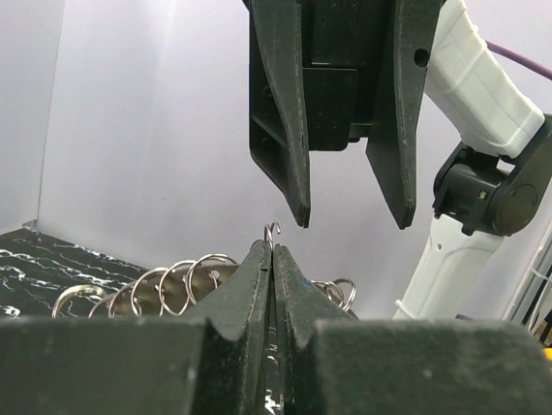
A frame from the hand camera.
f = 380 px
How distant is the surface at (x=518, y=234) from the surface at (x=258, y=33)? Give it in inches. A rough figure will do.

28 inches

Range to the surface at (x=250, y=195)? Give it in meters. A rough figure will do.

0.78 meters

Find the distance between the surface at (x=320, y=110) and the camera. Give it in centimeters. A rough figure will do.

22 centimeters

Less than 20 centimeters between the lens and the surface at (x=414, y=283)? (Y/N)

N

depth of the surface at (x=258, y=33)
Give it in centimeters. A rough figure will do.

17 centimeters

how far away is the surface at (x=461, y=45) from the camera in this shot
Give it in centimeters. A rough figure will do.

32 centimeters

